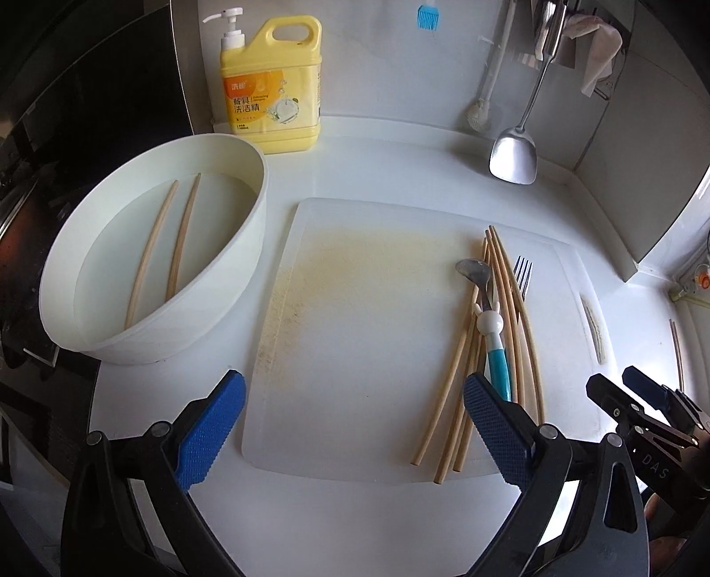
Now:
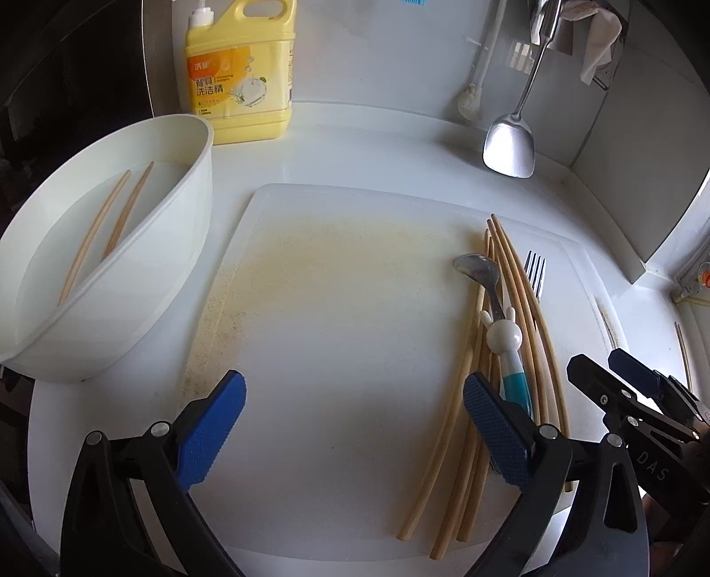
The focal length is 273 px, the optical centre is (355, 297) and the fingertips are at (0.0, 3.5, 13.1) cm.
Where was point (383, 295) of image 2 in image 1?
[402, 291]
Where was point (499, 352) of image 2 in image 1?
[486, 334]
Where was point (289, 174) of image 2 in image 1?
[319, 184]
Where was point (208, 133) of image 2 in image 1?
[261, 159]
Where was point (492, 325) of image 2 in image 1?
[481, 314]
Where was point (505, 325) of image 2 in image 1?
[491, 314]
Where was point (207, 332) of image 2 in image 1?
[274, 318]
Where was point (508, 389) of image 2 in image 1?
[491, 364]
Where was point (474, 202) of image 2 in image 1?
[478, 210]
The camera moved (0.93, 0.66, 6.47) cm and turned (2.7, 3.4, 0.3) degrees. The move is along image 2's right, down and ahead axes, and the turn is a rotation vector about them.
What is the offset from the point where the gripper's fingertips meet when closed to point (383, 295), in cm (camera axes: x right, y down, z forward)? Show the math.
Match in image 1: (402, 291)
Lens distortion: small
Without the rotation = (402, 291) rotated by (-2.7, -3.4, -0.3) degrees = (385, 304)
Parallax in y = 304 - 295 = 9 px, too small to triangulate
Depth by eye ~ 17.1 cm
Right of the camera = (x - centre x) * depth / focal length = (383 - 355) * 17.1 / 273 = 1.8 cm
Down from the camera = (y - centre y) * depth / focal length = (295 - 297) * 17.1 / 273 = -0.1 cm
From the fingertips = (right, down, depth) - fingertips = (1.8, -0.1, 17.1) - (0.0, 3.5, 13.1) = (1.8, -3.6, 4.0) cm
Between the fingers? no
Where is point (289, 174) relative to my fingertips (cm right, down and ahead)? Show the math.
Match in image 1: (319, 184)
Lens distortion: too large to triangulate
Depth by eye ~ 26.0 cm
Right of the camera ~ -6.9 cm
Down from the camera ~ -12.9 cm
From the fingertips = (right, down, depth) - fingertips = (-6.9, -12.9, 26.0) - (0.0, 3.5, 13.1) = (-6.9, -16.4, 12.9) cm
Between the fingers? no
